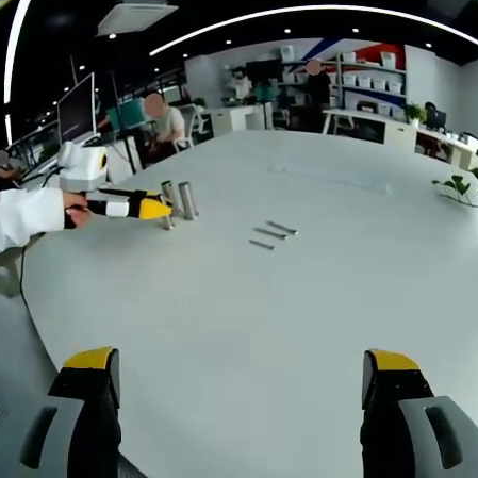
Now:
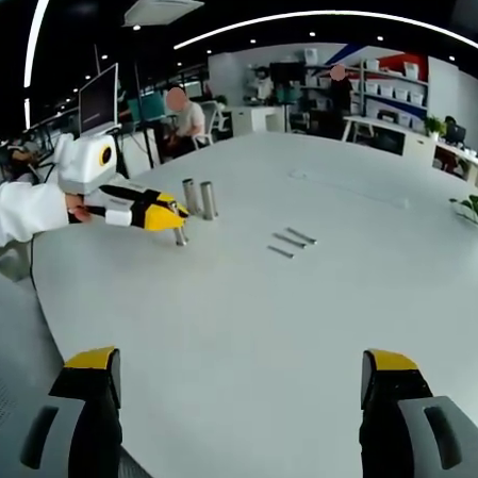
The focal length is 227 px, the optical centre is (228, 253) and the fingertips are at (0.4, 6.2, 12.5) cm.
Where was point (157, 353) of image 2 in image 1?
[149, 353]
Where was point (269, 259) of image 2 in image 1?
[254, 253]
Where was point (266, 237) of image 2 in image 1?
[248, 232]
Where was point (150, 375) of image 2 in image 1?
[144, 375]
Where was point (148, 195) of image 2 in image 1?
[138, 193]
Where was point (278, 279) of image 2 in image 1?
[264, 273]
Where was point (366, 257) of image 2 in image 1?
[351, 244]
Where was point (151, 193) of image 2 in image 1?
[140, 192]
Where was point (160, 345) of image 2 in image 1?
[152, 344]
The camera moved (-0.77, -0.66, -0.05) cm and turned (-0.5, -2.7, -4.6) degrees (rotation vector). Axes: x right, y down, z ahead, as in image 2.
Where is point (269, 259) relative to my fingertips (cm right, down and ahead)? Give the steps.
Same point in image 1: (254, 253)
Lens distortion: small
Without the rotation = (254, 253) rotated by (0.5, 2.7, 4.6) degrees = (265, 254)
Shift in y = 254 − 259 = -5 px, too small to triangulate
Estimated depth ≈ 29.1 cm
Right of the camera = (x − centre x) × depth ÷ focal length = (269 − 228) × 29.1 ÷ 227 = 5.3 cm
Down from the camera = (y − centre y) × depth ÷ focal length = (259 − 253) × 29.1 ÷ 227 = 0.8 cm
Offset = (right, down, depth) − fingertips = (5.3, 0.8, 29.1) − (0.4, 6.2, 12.5) = (4.9, -5.4, 16.6) cm
If I closed now, would that point be between the fingertips? no
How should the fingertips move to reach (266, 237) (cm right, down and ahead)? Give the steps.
Same point in image 1: (248, 232)
Lens distortion: small
Without the rotation = (248, 232) rotated by (0.5, 2.7, 4.6) degrees = (261, 232)
Shift in x = 261 − 266 = -5 px, too small to triangulate
Estimated depth ≈ 32.9 cm
Right of the camera = (x − centre x) × depth ÷ focal length = (266 − 228) × 32.9 ÷ 227 = 5.5 cm
Down from the camera = (y − centre y) × depth ÷ focal length = (237 − 253) × 32.9 ÷ 227 = -2.3 cm
Offset = (right, down, depth) − fingertips = (5.5, -2.3, 32.9) − (0.4, 6.2, 12.5) = (5.1, -8.5, 20.4) cm
If I closed now, would that point be between the fingertips? no
